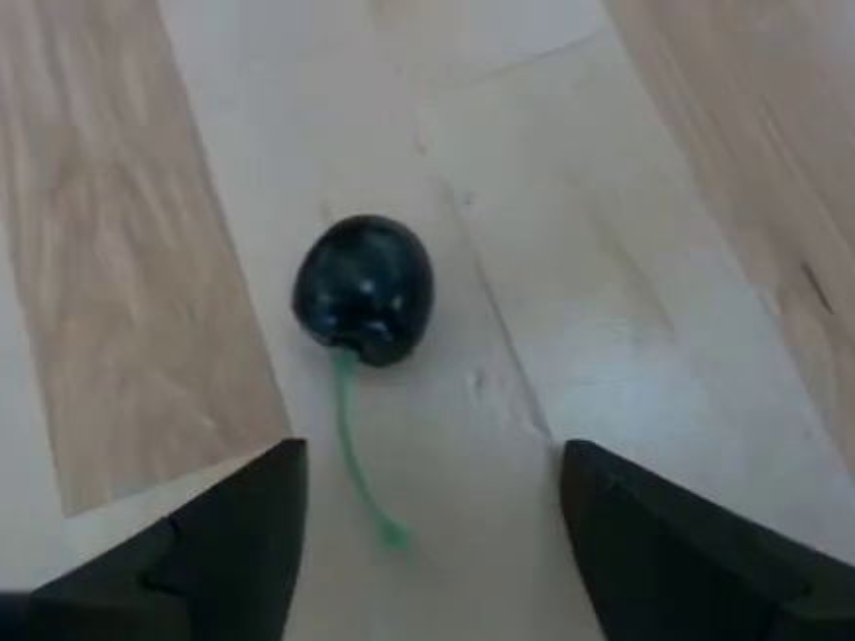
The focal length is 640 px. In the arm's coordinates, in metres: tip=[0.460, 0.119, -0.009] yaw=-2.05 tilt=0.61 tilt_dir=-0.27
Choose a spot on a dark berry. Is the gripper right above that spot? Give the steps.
Dark berry: pixel (366, 288)
Spot straight below the gripper: (439, 466)
Offset right in the picture ≈ -0.011 m
Offset up in the picture ≈ 0.027 m
Picture right, in the arm's axes = (cos(yaw), sin(yaw)) = (cos(-2.05), sin(-2.05)) = (-0.461, -0.887)
Picture up, in the arm's axes = (-sin(yaw), cos(yaw)) = (0.887, -0.461)
Move = offset right × picture right + offset up × picture up = -0.011 × (-0.461, -0.887) + 0.027 × (0.887, -0.461) = (0.029, -0.003) m
Target = tip + move = (0.460, 0.119) + (0.029, -0.003) = (0.489, 0.116) m
Distance to move = √(0.029² + (-0.003)²) = 0.029 m
Lined up (within 0.02 m)? 0.029 ≥ 0.02, so no
